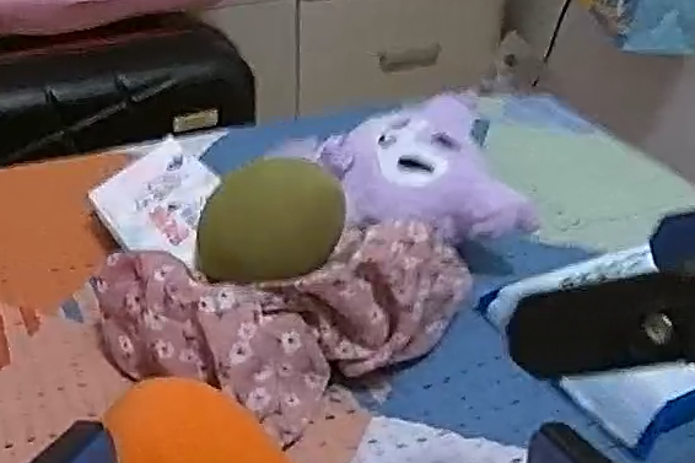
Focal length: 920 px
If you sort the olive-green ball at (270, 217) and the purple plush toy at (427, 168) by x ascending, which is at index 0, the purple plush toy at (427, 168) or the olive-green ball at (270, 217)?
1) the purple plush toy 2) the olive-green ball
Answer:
2
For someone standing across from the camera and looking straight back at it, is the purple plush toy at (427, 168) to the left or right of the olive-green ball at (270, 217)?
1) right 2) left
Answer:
2
